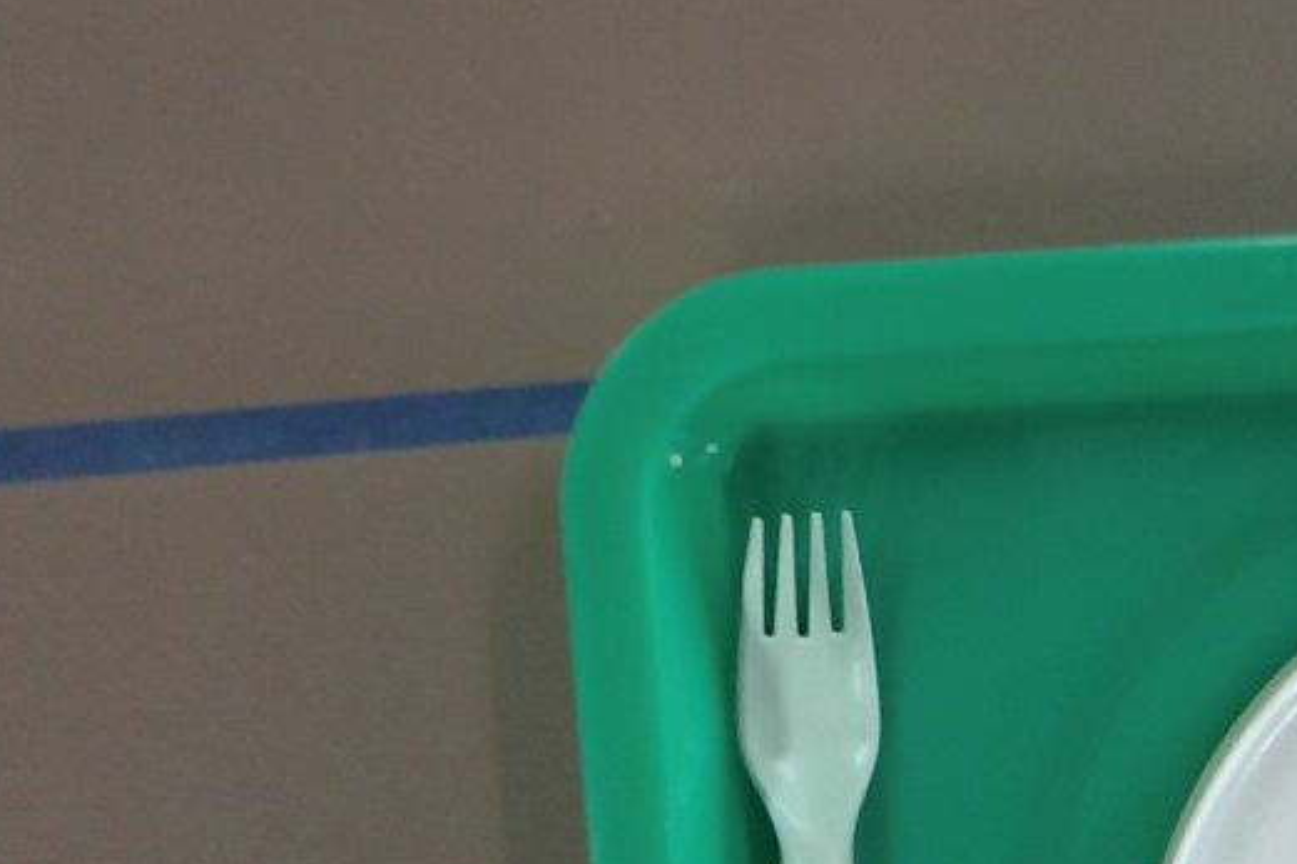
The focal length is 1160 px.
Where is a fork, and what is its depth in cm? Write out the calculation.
Location: (805, 683)
Endpoints: (740, 743), (877, 743)
Size in the image = 877 - 740 = 137 px
Real size: about 2.5 cm
Distance from the camera = focal length * real size / size in the image = 1160 * 2.5 / 137 = 21.2 cm
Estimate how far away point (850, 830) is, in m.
0.204
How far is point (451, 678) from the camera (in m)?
0.211
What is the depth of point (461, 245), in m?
0.211
